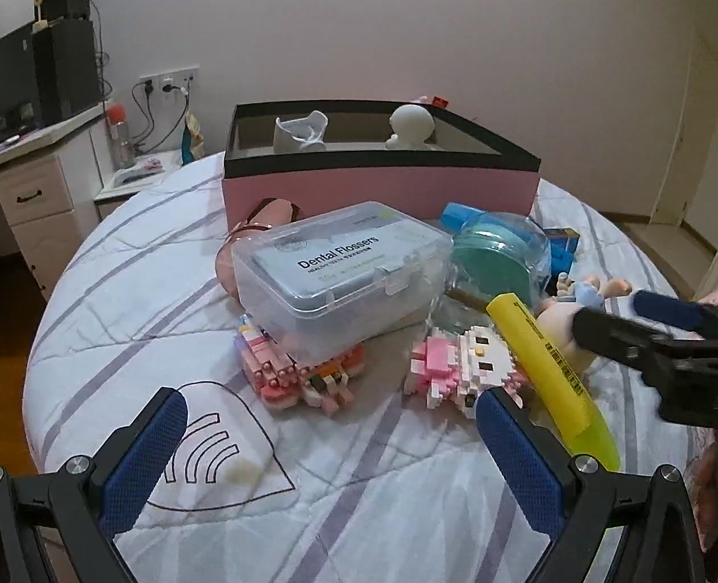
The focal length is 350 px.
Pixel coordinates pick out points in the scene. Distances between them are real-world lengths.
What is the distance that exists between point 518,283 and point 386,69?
142.4 cm

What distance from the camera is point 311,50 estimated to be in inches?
44.64

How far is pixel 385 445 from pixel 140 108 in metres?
1.50

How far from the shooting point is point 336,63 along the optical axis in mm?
1195

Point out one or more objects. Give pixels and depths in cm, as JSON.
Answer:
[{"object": "striped sheet", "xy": [337, 540], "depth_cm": 9.9}, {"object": "white cup", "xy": [300, 135], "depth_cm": 33.6}, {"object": "yellow highlighter", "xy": [550, 370], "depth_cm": 13.3}, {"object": "teal-lidded jar", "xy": [499, 262], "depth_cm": 18.8}]

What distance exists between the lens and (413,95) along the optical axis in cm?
136.5

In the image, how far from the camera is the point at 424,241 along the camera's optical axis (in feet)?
0.52

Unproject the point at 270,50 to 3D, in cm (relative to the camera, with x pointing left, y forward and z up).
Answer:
(32.3, 109.2, 93.8)

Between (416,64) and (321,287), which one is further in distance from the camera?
(416,64)

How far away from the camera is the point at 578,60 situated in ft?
4.49

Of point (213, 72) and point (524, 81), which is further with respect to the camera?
point (524, 81)

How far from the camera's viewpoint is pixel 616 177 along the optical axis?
77.84 inches

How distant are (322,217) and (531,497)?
14.2 cm

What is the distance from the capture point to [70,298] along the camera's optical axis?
0.17 meters

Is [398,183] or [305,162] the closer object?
[305,162]

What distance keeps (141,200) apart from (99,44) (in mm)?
1304

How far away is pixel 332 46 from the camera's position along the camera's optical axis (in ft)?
3.75

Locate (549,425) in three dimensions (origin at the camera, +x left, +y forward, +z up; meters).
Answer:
(-0.091, 0.139, -0.063)
